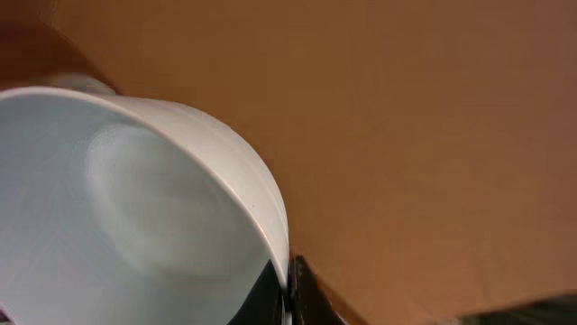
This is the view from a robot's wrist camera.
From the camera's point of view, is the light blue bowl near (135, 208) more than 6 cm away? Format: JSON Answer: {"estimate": true}
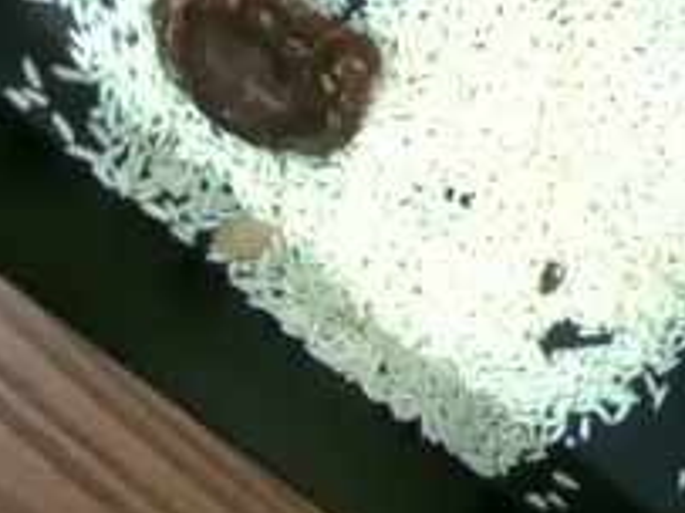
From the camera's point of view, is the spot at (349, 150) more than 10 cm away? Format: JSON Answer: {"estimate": true}
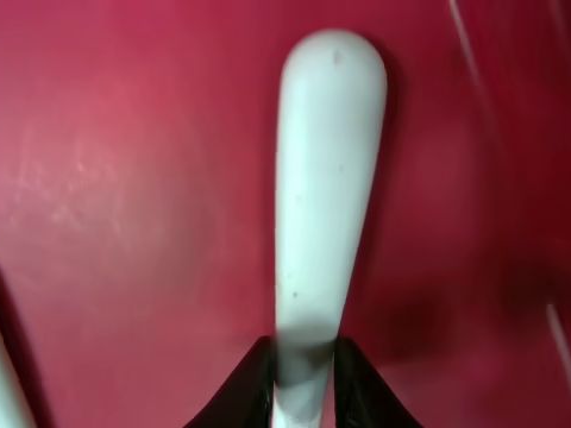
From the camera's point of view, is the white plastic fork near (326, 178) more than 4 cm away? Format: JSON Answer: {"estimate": true}
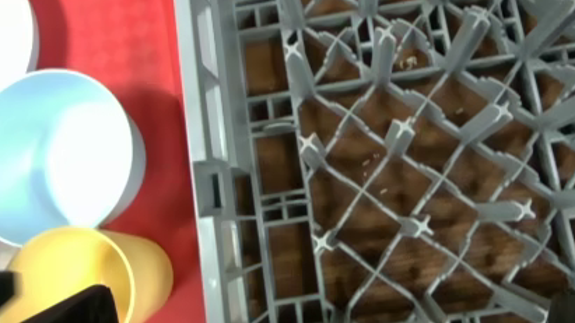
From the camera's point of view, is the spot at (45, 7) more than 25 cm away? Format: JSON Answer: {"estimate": true}
